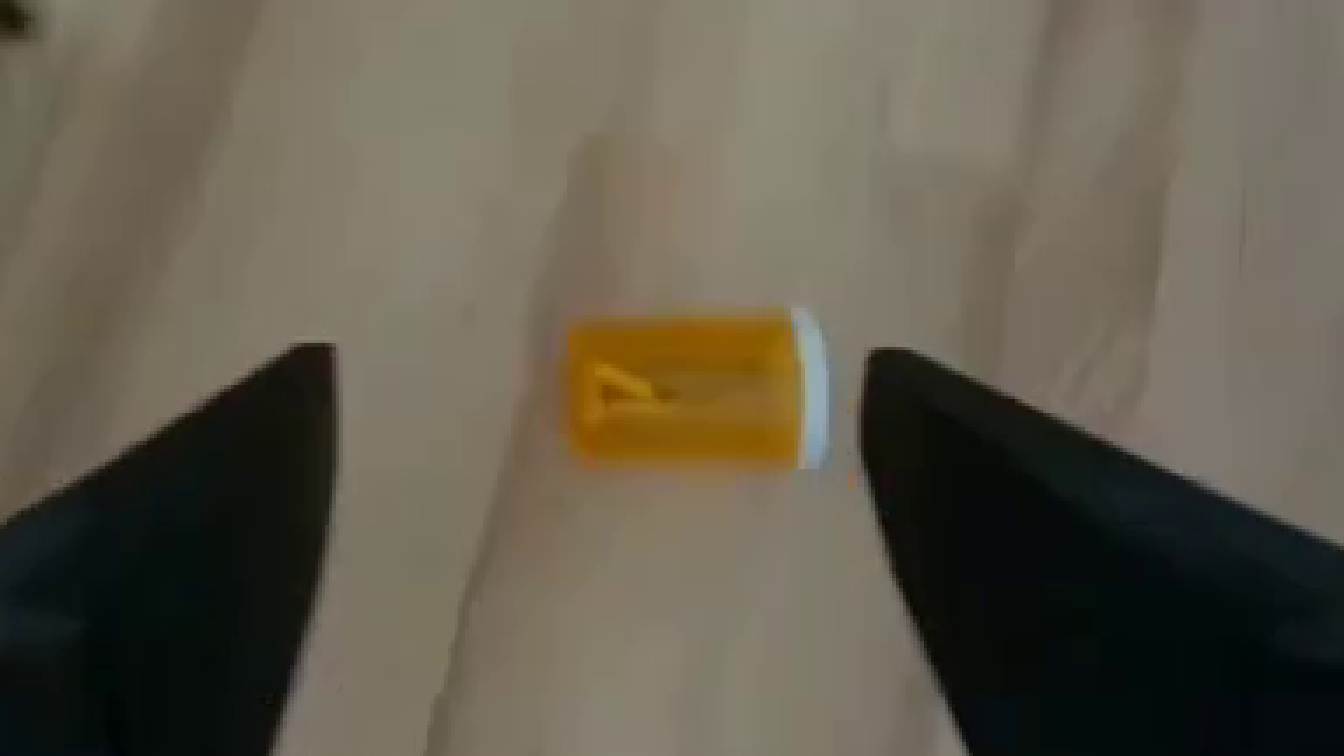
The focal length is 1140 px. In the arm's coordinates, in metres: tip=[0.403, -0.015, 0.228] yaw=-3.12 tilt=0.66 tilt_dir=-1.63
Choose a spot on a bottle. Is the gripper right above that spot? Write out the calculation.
Bottle: pixel (694, 390)
Where the gripper would land: (506, 521)
Gap right in the image: about 0.050 m
Gap up in the image: about 0.034 m
Image right, in the arm's axes = (cos(yaw), sin(yaw)) = (cos(-3.12), sin(-3.12)) = (-1.000, -0.022)
Image up, in the arm's axes = (-sin(yaw), cos(yaw)) = (0.022, -1.000)
Move = gap right * image right + gap up * image up = 0.050 * (-1.000, -0.022) + 0.034 * (0.022, -1.000) = (-0.049, -0.035) m
Target = tip + move = (0.403, -0.015) + (-0.049, -0.035) = (0.354, -0.050) m
Length of the move = sqrt((-0.049)^2 + (-0.035)^2) = 0.060 m
Lined up (within 0.02 m)? 0.060 >= 0.02, so no
